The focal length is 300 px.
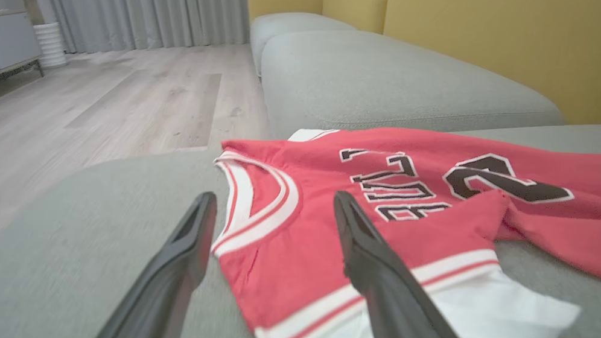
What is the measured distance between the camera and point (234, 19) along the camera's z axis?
3158 millimetres

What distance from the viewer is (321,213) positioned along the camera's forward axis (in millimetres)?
234

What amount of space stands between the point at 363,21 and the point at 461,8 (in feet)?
2.579

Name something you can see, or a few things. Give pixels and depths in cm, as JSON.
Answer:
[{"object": "yellow backrest", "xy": [492, 22], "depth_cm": 85.3}]

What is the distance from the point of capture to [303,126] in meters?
0.595

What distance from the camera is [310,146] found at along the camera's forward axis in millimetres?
311

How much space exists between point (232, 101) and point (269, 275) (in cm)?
154.1

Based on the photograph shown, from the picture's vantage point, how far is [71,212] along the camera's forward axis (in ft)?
0.843

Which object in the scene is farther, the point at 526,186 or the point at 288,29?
the point at 288,29

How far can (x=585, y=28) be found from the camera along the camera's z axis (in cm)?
62.1

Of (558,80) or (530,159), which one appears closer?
(530,159)

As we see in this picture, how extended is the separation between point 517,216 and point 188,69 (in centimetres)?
243.4

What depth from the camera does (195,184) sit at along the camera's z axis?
29.2 cm

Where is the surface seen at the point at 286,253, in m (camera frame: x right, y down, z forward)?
(-0.010, 0.058, 0.200)

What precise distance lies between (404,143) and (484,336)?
0.684 feet

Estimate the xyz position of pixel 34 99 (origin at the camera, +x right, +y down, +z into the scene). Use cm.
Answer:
(-163.7, -43.1, 164.9)

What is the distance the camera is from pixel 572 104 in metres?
0.656

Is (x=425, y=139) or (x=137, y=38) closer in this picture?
(x=425, y=139)
